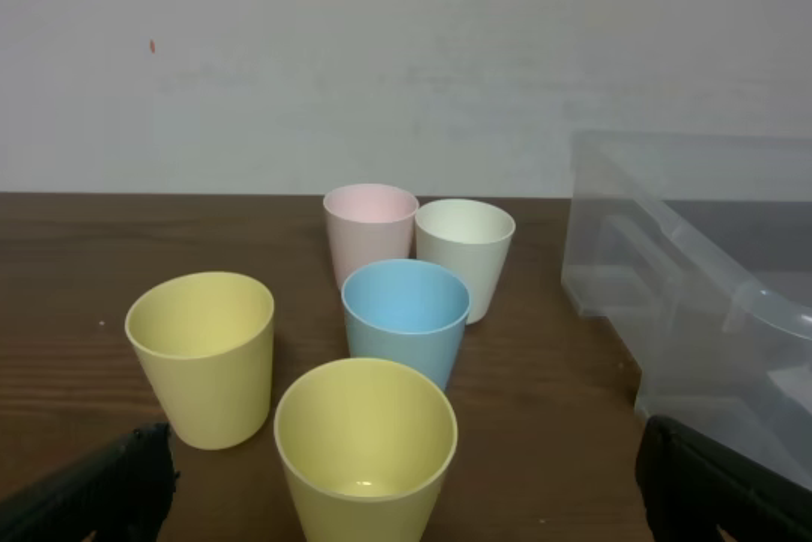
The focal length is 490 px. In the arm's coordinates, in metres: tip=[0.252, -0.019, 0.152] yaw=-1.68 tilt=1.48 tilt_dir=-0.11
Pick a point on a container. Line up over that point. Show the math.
Container: at (718, 258)
Going straight down, the gripper lands: below the picture
Error right in the picture ≈ 0.166 m
Error up in the picture ≈ 0.150 m
Picture right, in the arm's axes = (cos(yaw), sin(yaw)) = (cos(-1.68), sin(-1.68)) = (-0.109, -0.994)
Picture up, in the arm's axes = (-sin(yaw), cos(yaw)) = (0.994, -0.109)
Move = error right × picture right + error up × picture up = 0.166 × (-0.109, -0.994) + 0.150 × (0.994, -0.109) = (0.131, -0.181) m
Goal = tip + move = (0.252, -0.019) + (0.131, -0.181) = (0.383, -0.200) m
Distance to move = √(0.131² + (-0.181)²) = 0.223 m
Lined up before moving (within 0.02 m)? 0.223 ≥ 0.02, so no
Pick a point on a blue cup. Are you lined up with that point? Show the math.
Blue cup: at (403, 294)
Going straight down, the gripper lands: below the picture
Error right in the picture ≈ 0.012 m
Error up in the picture ≈ 0.203 m
Picture right, in the arm's axes = (cos(yaw), sin(yaw)) = (cos(-1.68), sin(-1.68)) = (-0.109, -0.994)
Picture up, in the arm's axes = (-sin(yaw), cos(yaw)) = (0.994, -0.109)
Move = error right × picture right + error up × picture up = 0.012 × (-0.109, -0.994) + 0.203 × (0.994, -0.109) = (0.200, -0.034) m
Goal = tip + move = (0.252, -0.019) + (0.200, -0.034) = (0.452, -0.053) m
Distance to move = √(0.200² + (-0.034)²) = 0.203 m
Lined up (within 0.02 m)? 0.203 ≥ 0.02, so no
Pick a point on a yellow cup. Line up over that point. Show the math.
Yellow cup: at (200, 318)
Going straight down, the gripper lands: below the picture
Error right in the picture ≈ -0.110 m
Error up in the picture ≈ 0.172 m
Picture right, in the arm's axes = (cos(yaw), sin(yaw)) = (cos(-1.68), sin(-1.68)) = (-0.109, -0.994)
Picture up, in the arm's axes = (-sin(yaw), cos(yaw)) = (0.994, -0.109)
Move = error right × picture right + error up × picture up = -0.110 × (-0.109, -0.994) + 0.172 × (0.994, -0.109) = (0.183, 0.091) m
Goal = tip + move = (0.252, -0.019) + (0.183, 0.091) = (0.435, 0.072) m
Distance to move = √(0.183² + 0.091²) = 0.204 m
Lined up before moving (within 0.02 m)? 0.204 ≥ 0.02, so no
